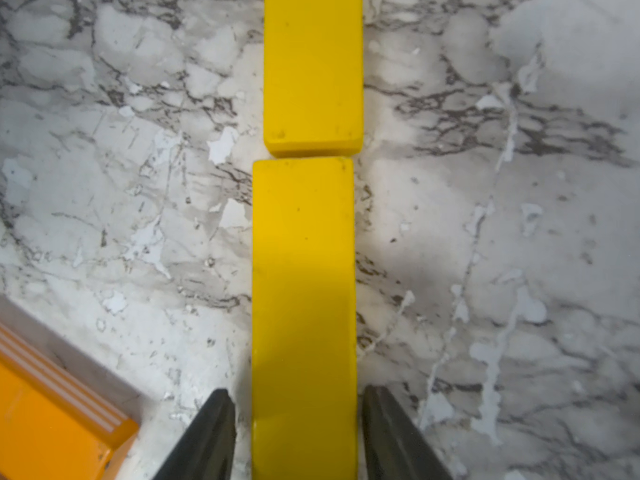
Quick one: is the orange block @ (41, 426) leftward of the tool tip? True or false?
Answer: true
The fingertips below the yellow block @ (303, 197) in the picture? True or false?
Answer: true
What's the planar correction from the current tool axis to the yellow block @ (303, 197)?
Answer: right: 0.003 metres and up: 0.056 metres
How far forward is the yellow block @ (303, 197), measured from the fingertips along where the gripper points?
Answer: about 0.019 metres
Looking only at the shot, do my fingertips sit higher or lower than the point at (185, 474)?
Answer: higher
